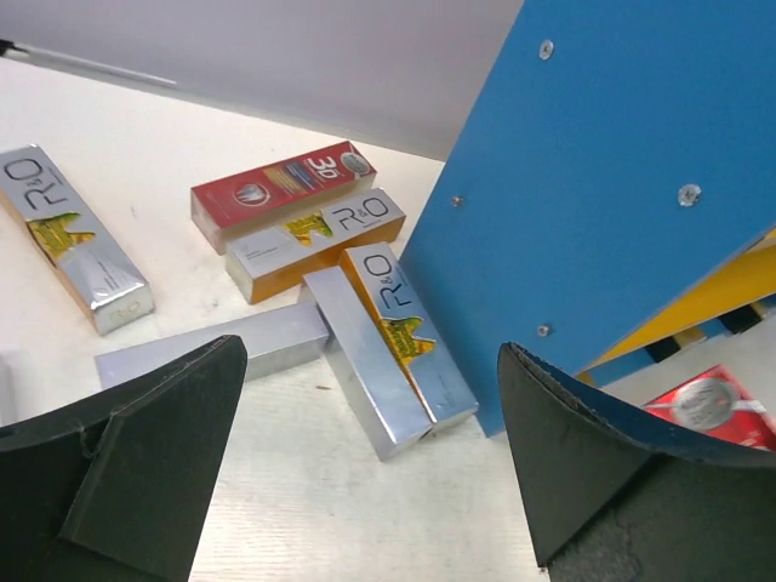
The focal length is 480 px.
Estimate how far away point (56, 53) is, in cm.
56.8
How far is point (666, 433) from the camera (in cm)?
7.9
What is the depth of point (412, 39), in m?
0.56
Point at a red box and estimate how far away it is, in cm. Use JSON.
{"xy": [238, 205], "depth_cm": 45.3}
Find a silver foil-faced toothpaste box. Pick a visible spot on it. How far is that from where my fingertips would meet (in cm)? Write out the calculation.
Where the fingertips would meet: at (369, 351), depth ≈ 14.9 cm
Silver foil-faced toothpaste box: at (92, 267), depth ≈ 37.2 cm
Forward = object depth − fingertip depth = 37.2 − 14.9 = 22.3 cm
Right of the fingertips ≈ -22.6 cm
Down from the fingertips ≈ -4.0 cm
Straight-line distance = √(forward² + right² + down²) = √(22.3² + (-22.6)² + (-4.0)²) = 32.0 cm
